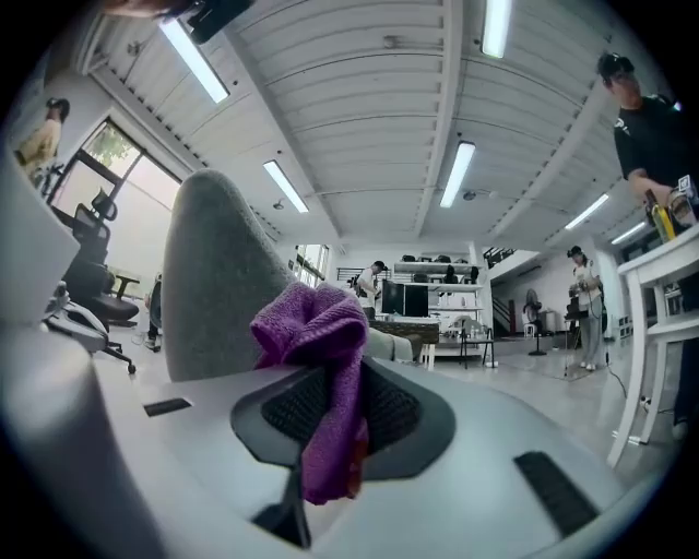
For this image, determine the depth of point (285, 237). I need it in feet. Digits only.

15.4

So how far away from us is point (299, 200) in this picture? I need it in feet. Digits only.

8.8

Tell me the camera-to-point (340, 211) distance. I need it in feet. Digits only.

11.6

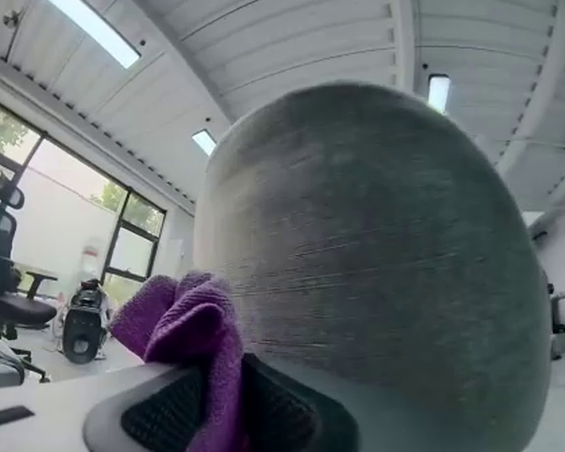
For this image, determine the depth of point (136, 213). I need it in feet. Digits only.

10.7

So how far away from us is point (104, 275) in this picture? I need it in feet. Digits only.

8.0

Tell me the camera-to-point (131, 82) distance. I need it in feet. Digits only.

5.8

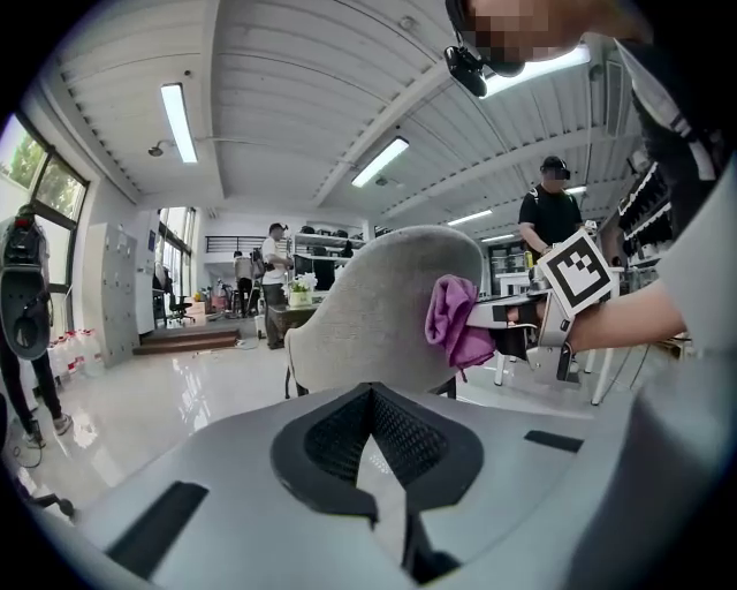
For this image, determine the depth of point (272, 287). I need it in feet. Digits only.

7.1

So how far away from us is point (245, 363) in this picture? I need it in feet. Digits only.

5.8

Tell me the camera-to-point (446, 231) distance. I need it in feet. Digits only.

0.7

